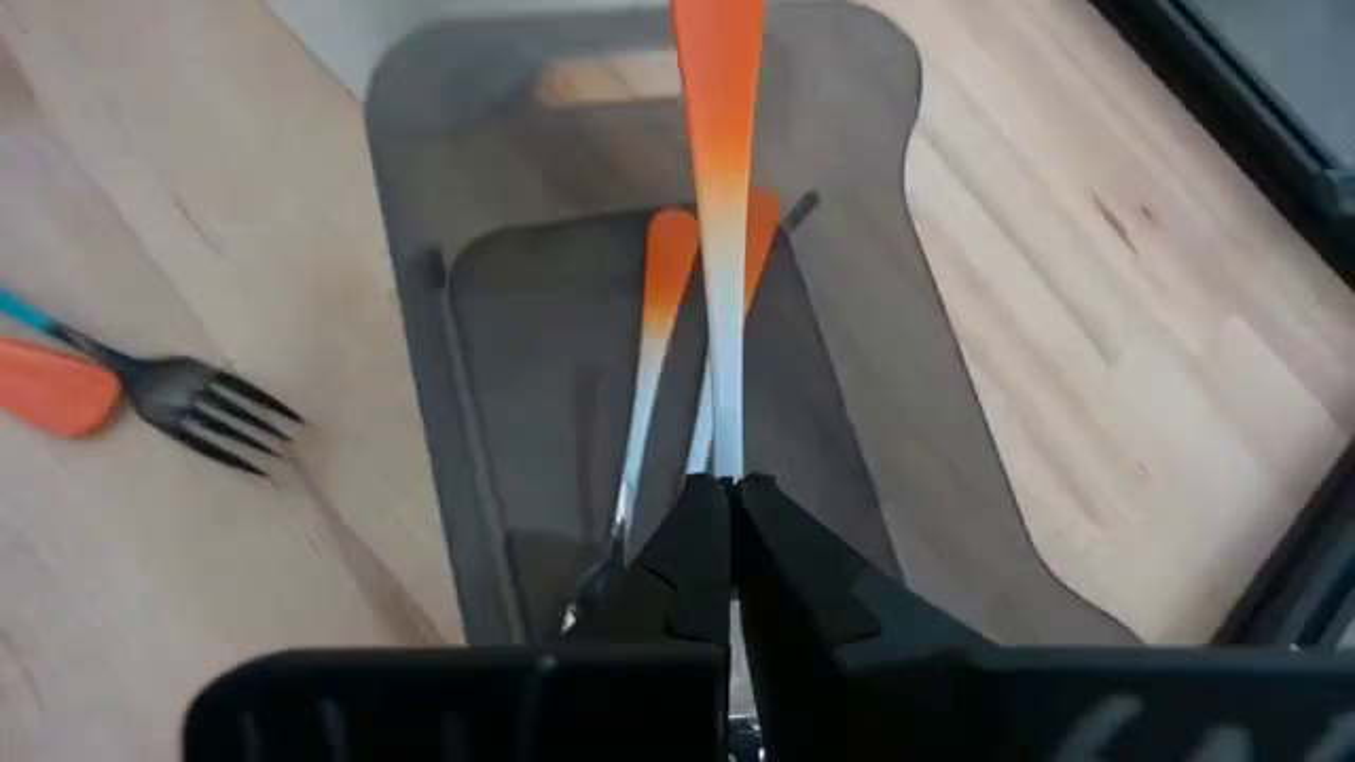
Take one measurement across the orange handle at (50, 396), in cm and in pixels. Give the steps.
True size ≈ 2.0 cm
Opposite edges: (41, 428), (63, 357)
Apparent size = √((63 − 41)² + (428 − 357)²) = 74 px
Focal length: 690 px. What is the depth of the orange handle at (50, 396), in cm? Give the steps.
Distance from the camera = focal length × true size / apparent size = 690 × 2.0 / 74 = 18.6 cm
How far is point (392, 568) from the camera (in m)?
0.195
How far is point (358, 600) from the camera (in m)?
0.191
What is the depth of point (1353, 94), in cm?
34.3
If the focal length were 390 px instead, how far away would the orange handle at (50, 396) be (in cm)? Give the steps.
Distance from the camera = focal length × true size / apparent size = 390 × 2.0 / 74 = 10.5 cm
